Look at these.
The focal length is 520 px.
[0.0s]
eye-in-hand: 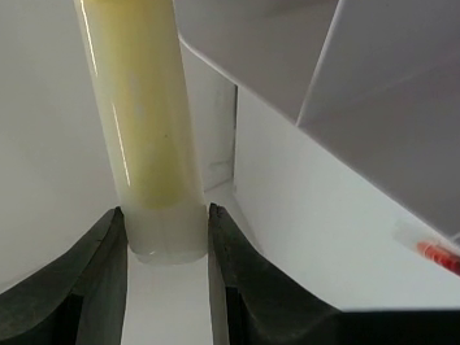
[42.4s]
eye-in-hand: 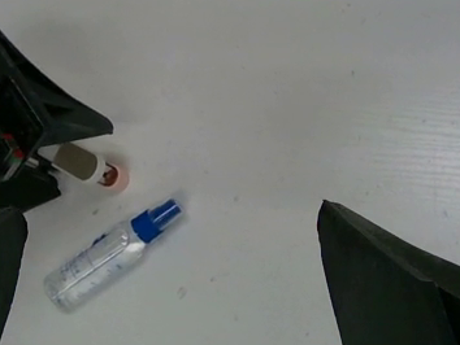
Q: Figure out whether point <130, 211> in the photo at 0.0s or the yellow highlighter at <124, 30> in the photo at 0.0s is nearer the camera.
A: yellow highlighter at <124, 30> in the photo at 0.0s
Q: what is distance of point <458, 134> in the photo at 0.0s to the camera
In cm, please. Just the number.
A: 16.2
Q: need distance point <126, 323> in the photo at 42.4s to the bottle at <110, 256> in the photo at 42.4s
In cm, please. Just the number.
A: 5.7
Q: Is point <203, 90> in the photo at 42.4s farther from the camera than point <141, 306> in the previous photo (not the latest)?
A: no
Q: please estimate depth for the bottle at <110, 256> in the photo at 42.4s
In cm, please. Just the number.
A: 39.4
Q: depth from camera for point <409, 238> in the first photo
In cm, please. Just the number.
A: 39.0
